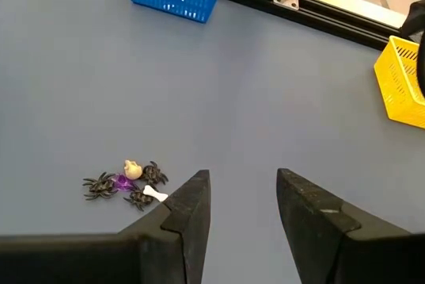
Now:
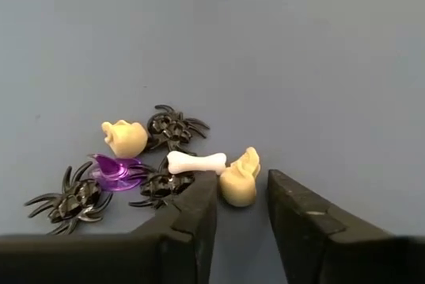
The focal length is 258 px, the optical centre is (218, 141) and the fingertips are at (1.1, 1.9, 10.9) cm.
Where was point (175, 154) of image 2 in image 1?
[148, 186]
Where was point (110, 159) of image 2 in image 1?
[123, 176]
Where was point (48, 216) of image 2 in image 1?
[89, 187]
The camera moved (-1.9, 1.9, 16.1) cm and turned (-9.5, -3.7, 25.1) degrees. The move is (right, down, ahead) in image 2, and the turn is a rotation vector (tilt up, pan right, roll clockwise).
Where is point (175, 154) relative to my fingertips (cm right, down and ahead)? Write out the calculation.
Same point in image 1: (148, 186)
Lens distortion: small, but the point shifts too little to triangulate reliably
Estimated depth ~ 11.0 cm
Right of the camera = (x - centre x) * depth / focal length = (175 - 218) * 11.0 / 258 = -1.8 cm
Down from the camera = (y - centre y) * depth / focal length = (154 - 141) * 11.0 / 258 = 0.6 cm
From the fingertips = (right, down, depth) - fingertips = (-1.8, 0.6, 11.0) - (1.1, 1.9, 10.9) = (-2.9, -1.3, 0.1) cm
If I closed now, would that point be between the fingertips? maybe
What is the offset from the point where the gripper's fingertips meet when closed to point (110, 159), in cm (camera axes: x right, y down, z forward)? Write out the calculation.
Same point in image 1: (123, 176)
Lens distortion: small
Without the rotation = (123, 176) rotated by (9.5, 3.7, -25.1) degrees = (156, 166)
Shift in x = 156 - 110 = 46 px
Pixels from centre = 156 - 218 = -62 px
Depth = (focal length * move right - pixels from centre * move ahead) / shift = (258 * (-1.9) - (-62) * 16.1) / 46 = (-490.2 - (-998.2)) / 46 = 508 / 46 = 11.0 cm
Right of the camera = (x - centre x) * depth / focal length = (110 - 218) * 11.0 / 258 = -4.6 cm
Down from the camera = (y - centre y) * depth / focal length = (159 - 141) * 11.0 / 258 = 0.8 cm
From the fingertips = (right, down, depth) - fingertips = (-4.6, 0.8, 11.0) - (1.1, 1.9, 10.9) = (-5.7, -1.1, 0.1) cm
If I closed now, would that point be between the fingertips? no
